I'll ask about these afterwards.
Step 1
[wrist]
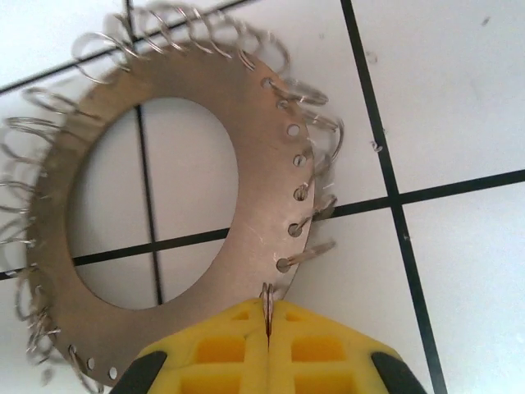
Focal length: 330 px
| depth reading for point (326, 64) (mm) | 130 |
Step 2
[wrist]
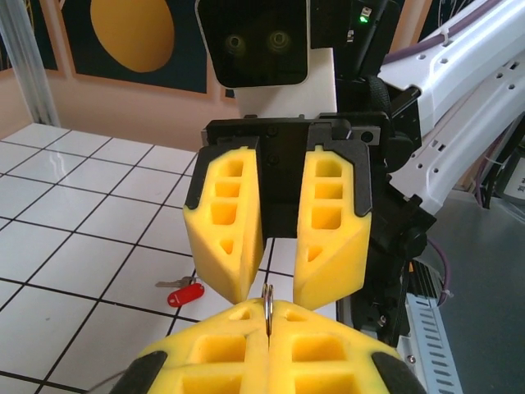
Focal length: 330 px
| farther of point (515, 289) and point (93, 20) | point (93, 20) |
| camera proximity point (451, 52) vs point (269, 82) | point (269, 82) |
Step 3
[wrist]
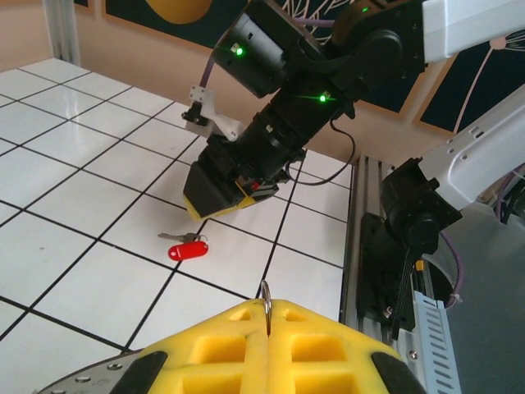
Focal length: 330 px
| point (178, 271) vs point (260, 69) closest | point (260, 69) |
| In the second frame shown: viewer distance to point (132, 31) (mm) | 656 |
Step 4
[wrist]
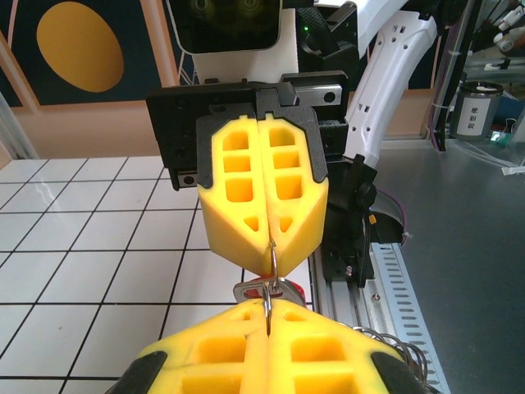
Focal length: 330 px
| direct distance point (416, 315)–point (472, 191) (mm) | 307 |
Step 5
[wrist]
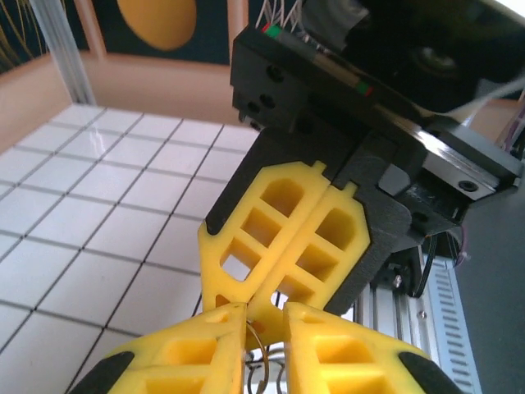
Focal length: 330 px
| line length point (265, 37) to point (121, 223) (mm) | 480 |
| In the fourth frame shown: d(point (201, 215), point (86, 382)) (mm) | 300 |
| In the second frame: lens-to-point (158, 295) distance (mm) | 417 |
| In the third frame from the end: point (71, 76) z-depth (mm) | 669 |
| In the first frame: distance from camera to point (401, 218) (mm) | 115 |
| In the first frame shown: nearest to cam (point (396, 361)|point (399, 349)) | point (396, 361) |
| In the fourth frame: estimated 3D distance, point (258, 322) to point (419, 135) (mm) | 787 |
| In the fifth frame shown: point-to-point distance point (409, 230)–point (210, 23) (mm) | 676 |
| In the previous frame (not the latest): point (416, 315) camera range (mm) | 418 |
